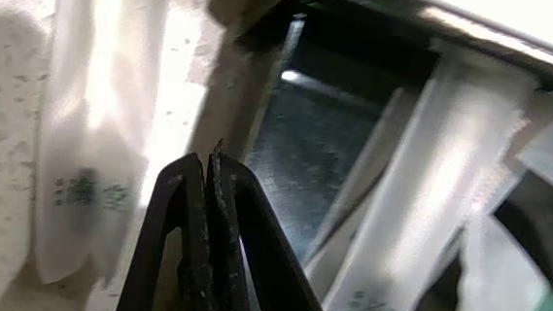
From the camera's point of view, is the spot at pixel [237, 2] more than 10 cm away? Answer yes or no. yes
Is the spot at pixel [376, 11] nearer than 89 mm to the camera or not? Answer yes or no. no
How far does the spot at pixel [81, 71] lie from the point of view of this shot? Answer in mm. 208 mm
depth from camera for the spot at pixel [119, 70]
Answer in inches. 8.3 in
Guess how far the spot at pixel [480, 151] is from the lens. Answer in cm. 22.3 cm
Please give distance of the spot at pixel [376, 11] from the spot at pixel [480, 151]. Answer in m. 0.066 m
